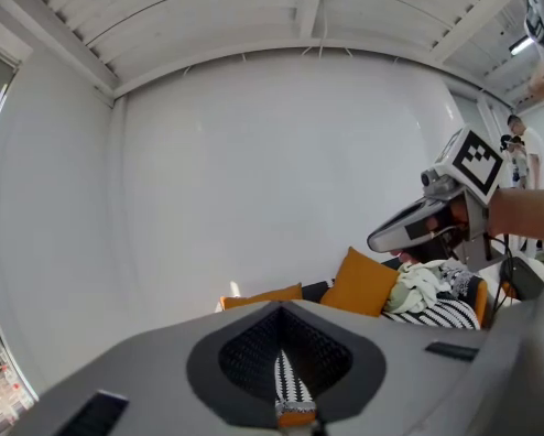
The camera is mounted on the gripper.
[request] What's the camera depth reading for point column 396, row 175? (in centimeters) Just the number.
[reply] 114.1
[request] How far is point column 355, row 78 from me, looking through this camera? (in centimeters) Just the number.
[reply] 118.0
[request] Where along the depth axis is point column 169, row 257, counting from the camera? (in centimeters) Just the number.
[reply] 104.6
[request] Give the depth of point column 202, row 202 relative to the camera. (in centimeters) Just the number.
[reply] 107.5
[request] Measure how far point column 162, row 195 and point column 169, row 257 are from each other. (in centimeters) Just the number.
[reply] 44.8
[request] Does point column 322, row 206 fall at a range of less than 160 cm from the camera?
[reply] Yes.
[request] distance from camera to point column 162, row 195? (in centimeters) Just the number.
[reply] 106.1
